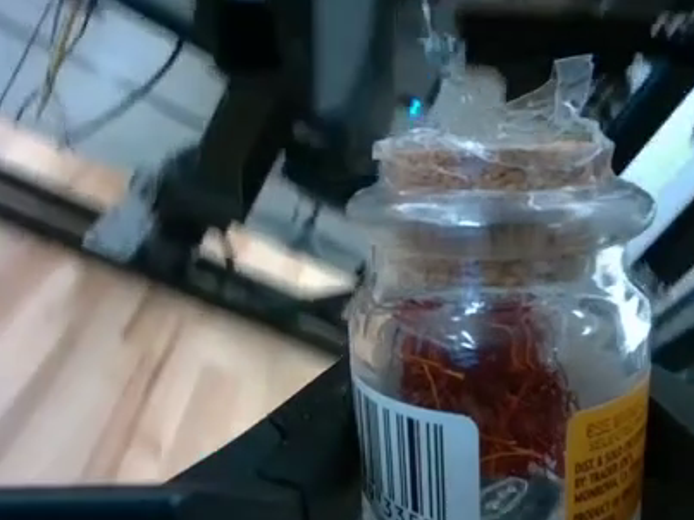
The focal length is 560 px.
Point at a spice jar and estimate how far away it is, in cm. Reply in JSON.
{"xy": [501, 309], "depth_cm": 5.9}
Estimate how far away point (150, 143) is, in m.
2.50
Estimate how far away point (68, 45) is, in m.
1.10
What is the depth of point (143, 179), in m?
0.73
